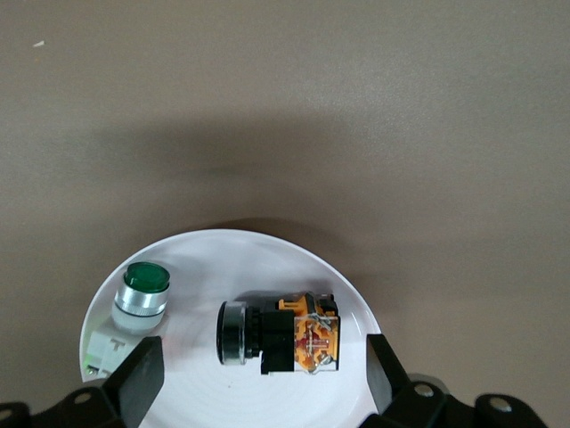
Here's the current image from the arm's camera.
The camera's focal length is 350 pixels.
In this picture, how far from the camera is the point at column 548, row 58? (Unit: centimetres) about 18 cm
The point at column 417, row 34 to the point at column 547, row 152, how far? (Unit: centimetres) about 10 cm
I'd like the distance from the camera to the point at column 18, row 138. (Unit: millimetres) about 200 mm
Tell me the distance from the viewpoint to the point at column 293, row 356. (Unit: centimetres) about 19 cm
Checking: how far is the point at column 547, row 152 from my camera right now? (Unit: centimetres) about 19 cm
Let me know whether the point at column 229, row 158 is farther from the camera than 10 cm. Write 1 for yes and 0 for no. 1
